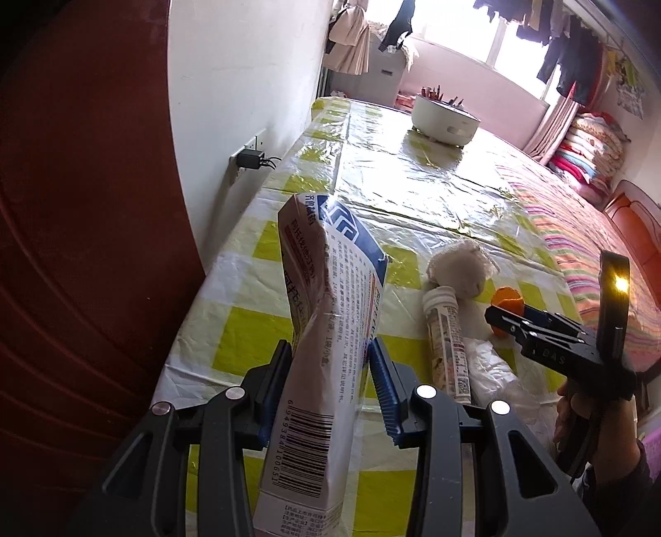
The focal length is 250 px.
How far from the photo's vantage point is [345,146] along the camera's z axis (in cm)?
44.0

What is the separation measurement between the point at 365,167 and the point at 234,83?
1.286 ft

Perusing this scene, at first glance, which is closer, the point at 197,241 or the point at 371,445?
the point at 371,445

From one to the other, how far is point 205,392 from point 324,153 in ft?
1.313

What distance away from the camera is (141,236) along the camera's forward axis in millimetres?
143

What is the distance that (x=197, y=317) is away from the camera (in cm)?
18.3

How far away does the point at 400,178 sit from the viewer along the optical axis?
39.4 centimetres

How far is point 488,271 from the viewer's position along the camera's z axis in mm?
216

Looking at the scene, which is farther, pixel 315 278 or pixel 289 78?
pixel 289 78

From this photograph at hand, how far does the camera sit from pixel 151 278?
0.547 feet

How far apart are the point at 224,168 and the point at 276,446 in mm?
635

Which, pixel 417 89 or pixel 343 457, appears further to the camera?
pixel 417 89

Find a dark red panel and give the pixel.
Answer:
(83, 248)

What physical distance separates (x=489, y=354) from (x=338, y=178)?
30.0cm

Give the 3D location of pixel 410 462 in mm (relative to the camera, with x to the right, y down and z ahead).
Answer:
(57, 130, 141)

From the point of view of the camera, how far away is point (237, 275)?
8.49 inches

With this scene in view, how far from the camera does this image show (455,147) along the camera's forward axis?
0.635m

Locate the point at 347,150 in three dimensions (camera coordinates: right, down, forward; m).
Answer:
(0.031, -0.244, 0.431)

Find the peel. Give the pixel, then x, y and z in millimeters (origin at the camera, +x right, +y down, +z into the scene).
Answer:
(507, 296), at (189, 17, 223)
